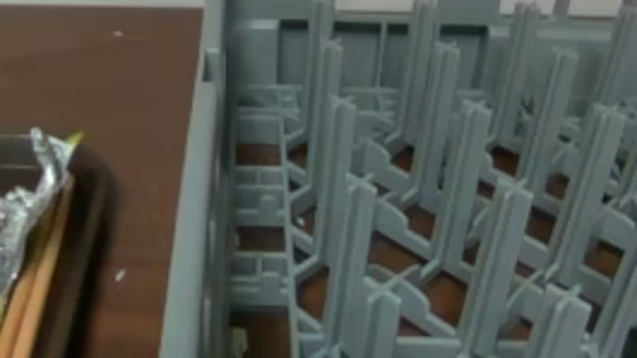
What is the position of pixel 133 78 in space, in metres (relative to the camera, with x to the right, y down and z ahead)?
(-0.123, -0.067, 0.503)

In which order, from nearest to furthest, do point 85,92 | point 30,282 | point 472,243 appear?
point 30,282 → point 472,243 → point 85,92

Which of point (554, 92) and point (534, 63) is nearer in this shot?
point (554, 92)

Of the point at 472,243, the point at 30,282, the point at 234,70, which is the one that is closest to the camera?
the point at 30,282

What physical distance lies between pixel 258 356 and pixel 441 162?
0.15 metres

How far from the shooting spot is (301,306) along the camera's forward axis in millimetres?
341

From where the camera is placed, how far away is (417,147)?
1.466 feet

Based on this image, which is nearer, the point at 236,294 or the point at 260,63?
the point at 236,294

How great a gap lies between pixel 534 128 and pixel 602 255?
6.8 cm

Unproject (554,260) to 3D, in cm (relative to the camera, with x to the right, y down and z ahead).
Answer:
(10.1, 3.5, 36.0)

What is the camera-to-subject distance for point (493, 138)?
45.9 cm

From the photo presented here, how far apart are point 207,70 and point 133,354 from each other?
0.12m

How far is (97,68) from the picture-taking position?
508 mm

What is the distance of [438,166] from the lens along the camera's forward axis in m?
0.41

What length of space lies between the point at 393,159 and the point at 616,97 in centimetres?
12.4

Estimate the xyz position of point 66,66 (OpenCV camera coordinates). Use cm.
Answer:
(-17.1, -7.6, 50.8)

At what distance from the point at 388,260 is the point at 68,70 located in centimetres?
26.1

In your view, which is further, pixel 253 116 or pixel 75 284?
pixel 253 116

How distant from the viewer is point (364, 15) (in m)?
0.44

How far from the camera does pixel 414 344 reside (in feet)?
1.01

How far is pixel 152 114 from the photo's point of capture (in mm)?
468

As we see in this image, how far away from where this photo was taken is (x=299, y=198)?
15.50 inches

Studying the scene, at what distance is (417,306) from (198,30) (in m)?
0.32
